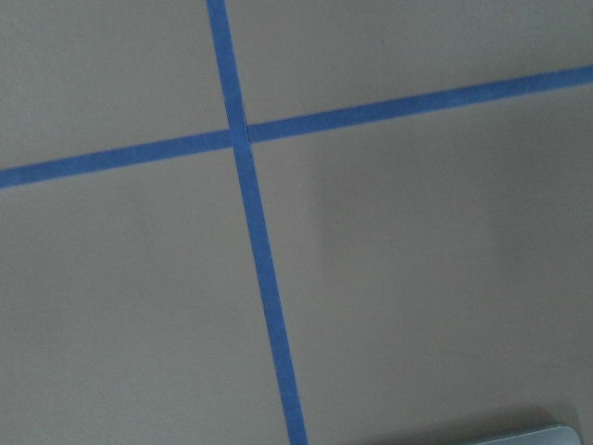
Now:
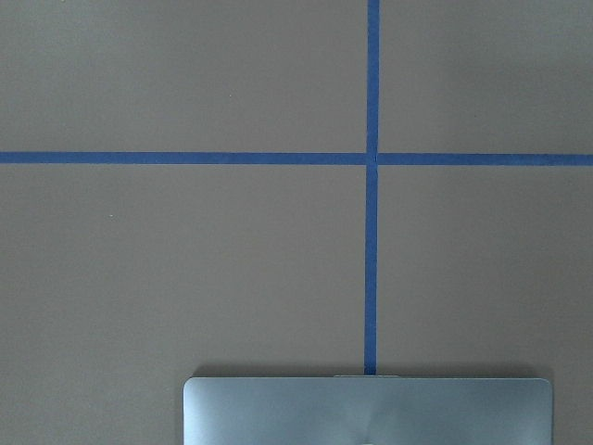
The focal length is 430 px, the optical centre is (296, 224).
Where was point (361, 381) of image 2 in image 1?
out of view
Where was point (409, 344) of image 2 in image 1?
[350, 411]
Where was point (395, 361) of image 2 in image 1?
[333, 441]
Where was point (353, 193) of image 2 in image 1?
[220, 193]
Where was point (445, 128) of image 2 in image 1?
[341, 70]
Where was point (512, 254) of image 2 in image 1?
[479, 242]
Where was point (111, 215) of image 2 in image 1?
out of view
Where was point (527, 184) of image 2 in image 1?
[480, 132]
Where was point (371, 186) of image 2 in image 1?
[245, 178]
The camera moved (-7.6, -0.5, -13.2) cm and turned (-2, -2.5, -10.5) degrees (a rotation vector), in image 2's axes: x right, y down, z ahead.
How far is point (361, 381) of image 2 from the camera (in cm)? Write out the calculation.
Match in image 1: out of view, so can't triangulate
Depth ≈ 36.3 cm
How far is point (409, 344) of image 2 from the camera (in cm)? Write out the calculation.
Match in image 1: (350, 411)
Lens distortion: small
Without the rotation = (350, 411) rotated by (2, 2.5, 10.5) degrees = (335, 403)
Parallax in x = 335 − 409 = -74 px
Pixels from centre = 335 − 296 = 39 px
Depth = (focal length × move right − pixels from centre × move ahead) ÷ parallax = (430 × (-7.6) − 39 × (-13.2)) ÷ (-74) = (-3268 − (-514.8)) ÷ (-74) = -2753.2 ÷ (-74) = 37.2 cm
